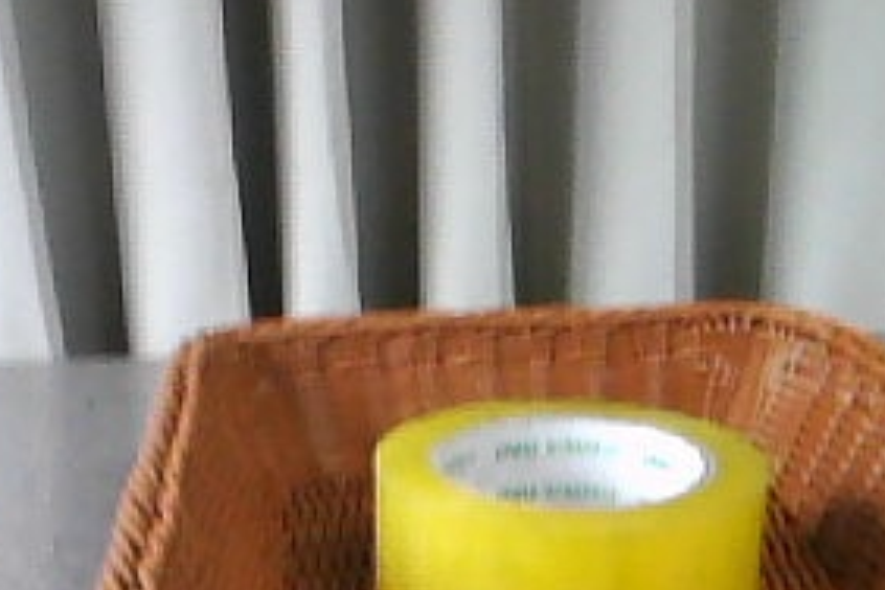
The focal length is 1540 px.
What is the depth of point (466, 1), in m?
0.741
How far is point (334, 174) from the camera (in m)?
0.755
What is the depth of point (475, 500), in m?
0.402
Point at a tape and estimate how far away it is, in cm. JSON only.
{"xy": [579, 538], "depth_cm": 38.7}
